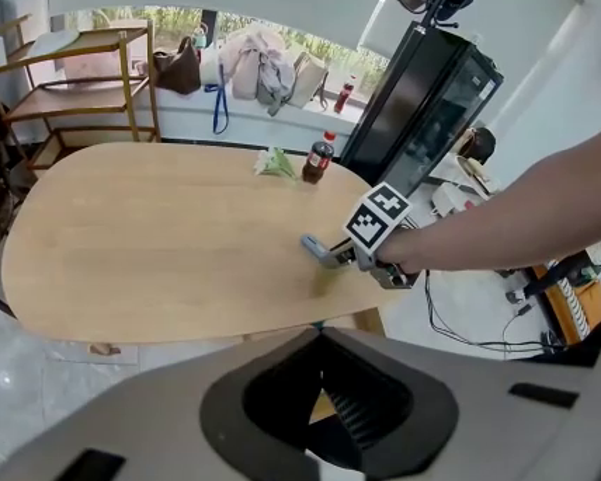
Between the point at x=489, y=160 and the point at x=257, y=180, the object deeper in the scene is the point at x=489, y=160.
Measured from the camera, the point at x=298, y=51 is ninety-four centimetres away.
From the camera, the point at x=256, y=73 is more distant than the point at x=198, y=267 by forty-three centimetres.
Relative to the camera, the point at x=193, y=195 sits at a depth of forty-five centimetres.
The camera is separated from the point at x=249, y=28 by seventy-three centimetres.
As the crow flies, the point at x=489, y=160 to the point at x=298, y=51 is two hundred twelve centimetres.
